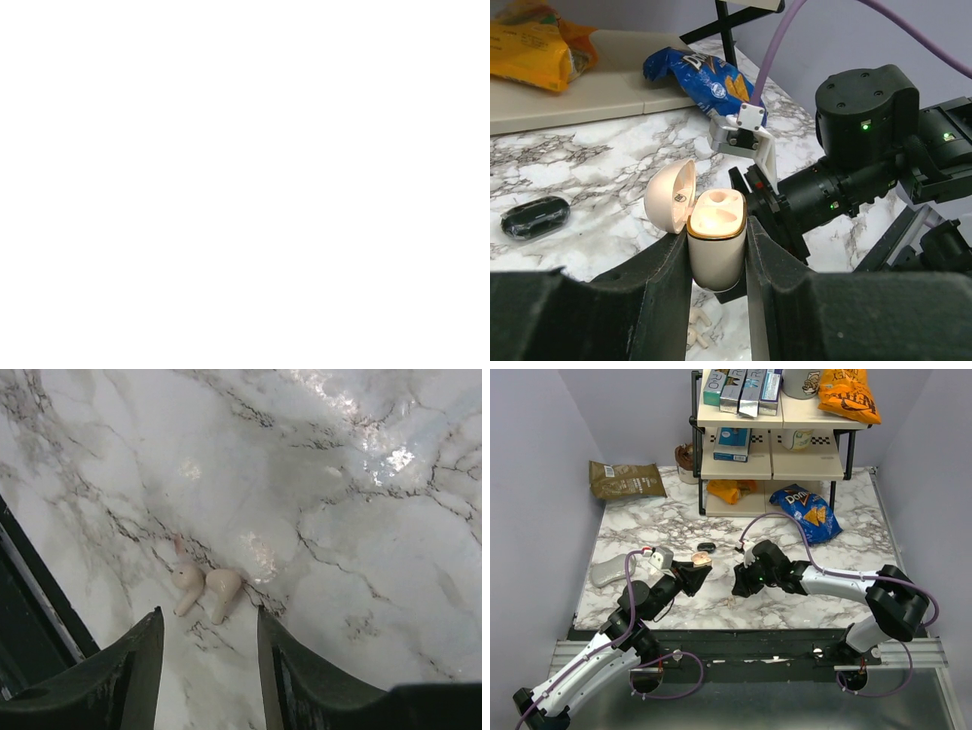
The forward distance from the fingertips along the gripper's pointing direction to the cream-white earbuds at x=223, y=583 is 4.1cm.
